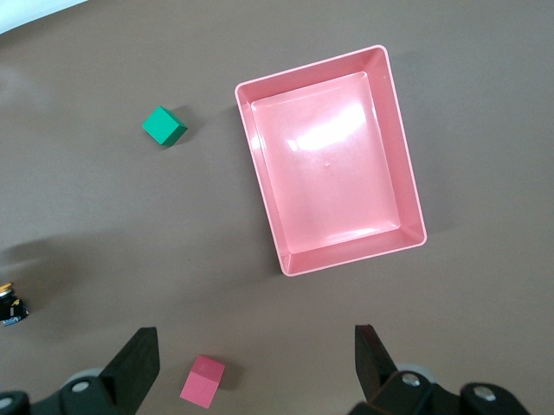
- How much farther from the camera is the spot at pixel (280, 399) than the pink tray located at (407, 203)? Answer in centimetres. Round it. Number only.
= 12
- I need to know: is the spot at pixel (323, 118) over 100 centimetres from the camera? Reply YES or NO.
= NO
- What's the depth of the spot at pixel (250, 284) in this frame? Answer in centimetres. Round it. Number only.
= 66
